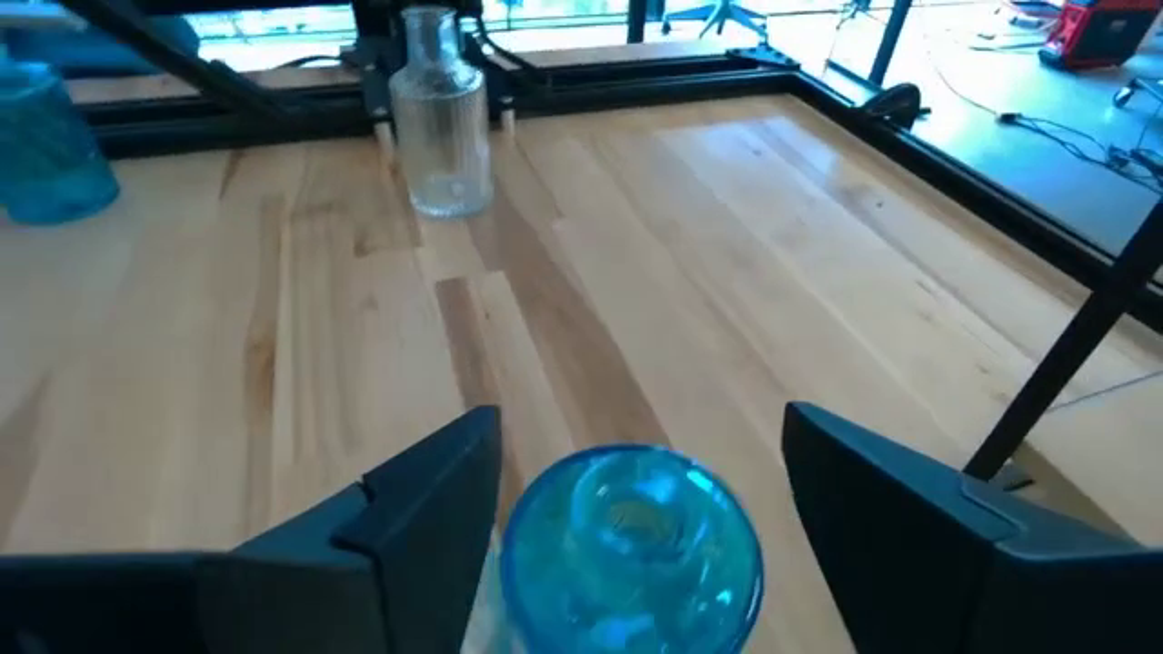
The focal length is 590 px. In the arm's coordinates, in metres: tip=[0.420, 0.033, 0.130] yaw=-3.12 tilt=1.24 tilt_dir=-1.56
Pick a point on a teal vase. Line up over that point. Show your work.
Teal vase: at (633, 544)
Going straight down, the gripper lands at: (631, 576)
Offset right in the picture: about 0.001 m
Offset up in the picture: about 0.007 m
Picture right, in the arm's axes = (cos(yaw), sin(yaw)) = (cos(-3.12), sin(-3.12)) = (-1.000, -0.022)
Picture up, in the arm's axes = (-sin(yaw), cos(yaw)) = (0.022, -1.000)
Move = offset right * picture right + offset up * picture up = 0.001 * (-1.000, -0.022) + 0.007 * (0.022, -1.000) = (-0.001, -0.007) m
Goal = tip + move = (0.420, 0.033) + (-0.001, -0.007) = (0.419, 0.026) m
Distance to move = sqrt((-0.001)^2 + (-0.007)^2) = 0.007 m
Lined up to begin with (within 0.02 m)? 0.007 < 0.02, so yes
